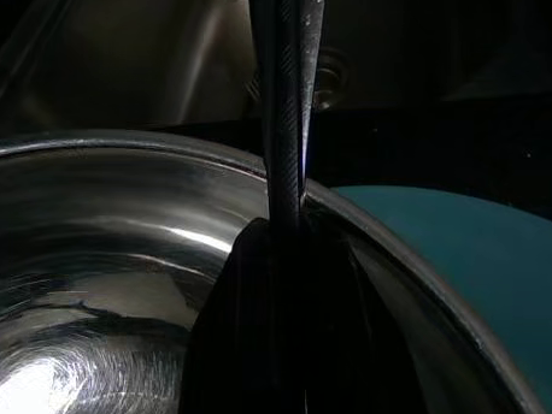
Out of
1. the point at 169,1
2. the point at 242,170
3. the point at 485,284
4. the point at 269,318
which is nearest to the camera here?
the point at 269,318

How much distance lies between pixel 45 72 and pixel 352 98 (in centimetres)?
31.5

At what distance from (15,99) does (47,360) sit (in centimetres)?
31.4

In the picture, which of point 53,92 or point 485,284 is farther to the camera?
point 53,92

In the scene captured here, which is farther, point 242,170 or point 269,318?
point 242,170

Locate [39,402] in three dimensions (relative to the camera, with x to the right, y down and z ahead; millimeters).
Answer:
(-63, 52, 131)

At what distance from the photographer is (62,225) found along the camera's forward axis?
0.420 feet

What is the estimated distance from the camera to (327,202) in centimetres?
9.9

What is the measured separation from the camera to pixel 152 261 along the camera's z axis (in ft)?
0.441

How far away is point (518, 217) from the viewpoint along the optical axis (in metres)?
0.151

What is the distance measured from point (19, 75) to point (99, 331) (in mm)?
336

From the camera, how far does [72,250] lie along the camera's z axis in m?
0.131

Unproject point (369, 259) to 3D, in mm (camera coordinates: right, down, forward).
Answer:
(18, 10, 100)

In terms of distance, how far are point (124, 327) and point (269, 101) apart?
7.9cm

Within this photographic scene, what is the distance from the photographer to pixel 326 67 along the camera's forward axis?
1.897 ft

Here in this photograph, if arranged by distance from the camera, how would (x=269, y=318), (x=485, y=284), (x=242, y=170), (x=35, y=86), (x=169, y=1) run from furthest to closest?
(x=169, y=1), (x=35, y=86), (x=485, y=284), (x=242, y=170), (x=269, y=318)

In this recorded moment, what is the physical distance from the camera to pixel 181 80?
23.18 inches

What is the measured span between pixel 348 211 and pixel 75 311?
0.083 meters

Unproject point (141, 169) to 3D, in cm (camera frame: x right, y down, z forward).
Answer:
(-3.3, -1.0, 11.9)

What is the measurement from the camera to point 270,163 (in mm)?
94

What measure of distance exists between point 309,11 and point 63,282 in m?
0.096

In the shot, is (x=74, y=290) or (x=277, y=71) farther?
(x=74, y=290)

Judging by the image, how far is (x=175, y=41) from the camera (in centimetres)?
59.5
